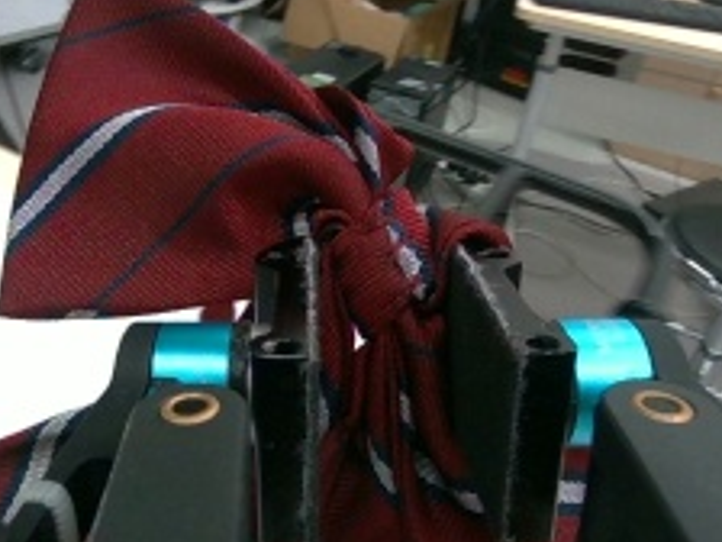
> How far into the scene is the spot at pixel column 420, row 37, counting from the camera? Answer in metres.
It's about 2.500 metres away.
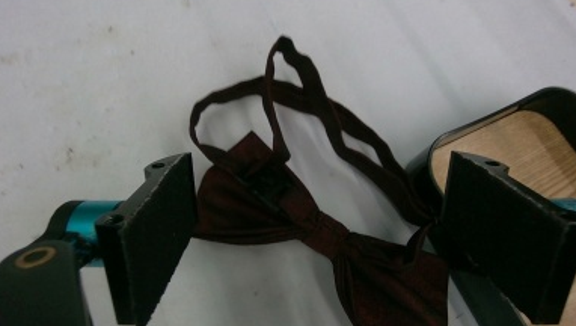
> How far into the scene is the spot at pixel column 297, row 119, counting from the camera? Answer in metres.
It's about 0.175 metres away.
